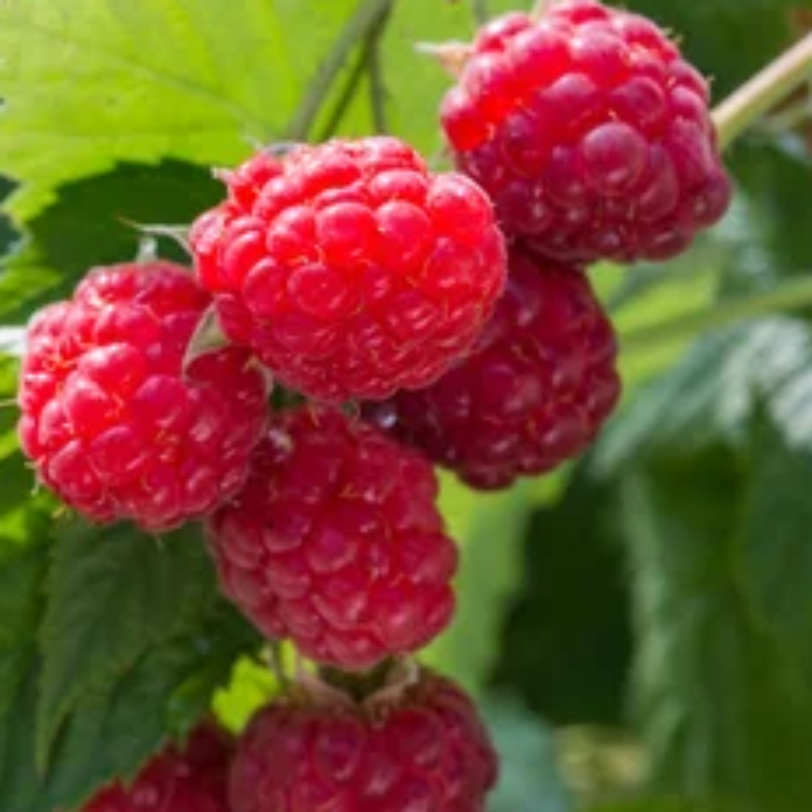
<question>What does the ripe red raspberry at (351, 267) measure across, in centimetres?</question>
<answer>2.0 centimetres</answer>
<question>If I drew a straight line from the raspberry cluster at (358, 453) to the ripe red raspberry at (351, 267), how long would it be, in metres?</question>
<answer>0.019 metres</answer>
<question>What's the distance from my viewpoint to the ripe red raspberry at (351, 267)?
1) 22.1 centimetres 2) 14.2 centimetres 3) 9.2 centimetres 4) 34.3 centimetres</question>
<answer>1) 22.1 centimetres</answer>
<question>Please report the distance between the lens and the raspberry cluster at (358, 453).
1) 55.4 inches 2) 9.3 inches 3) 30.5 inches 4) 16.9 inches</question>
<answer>2) 9.3 inches</answer>
